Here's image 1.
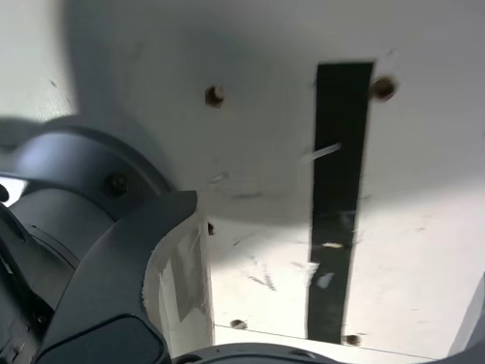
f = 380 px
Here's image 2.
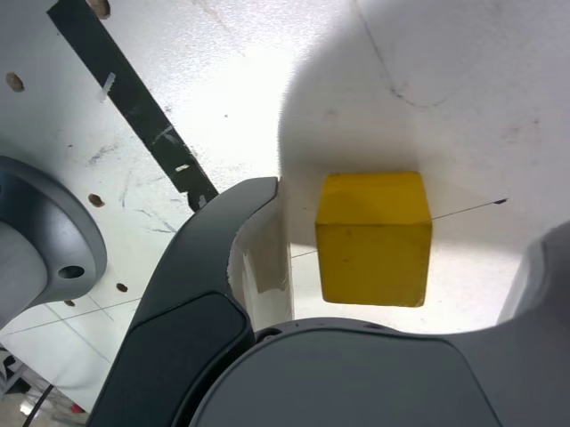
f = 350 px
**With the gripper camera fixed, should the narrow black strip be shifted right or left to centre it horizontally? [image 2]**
Right.

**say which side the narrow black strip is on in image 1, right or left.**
Right.

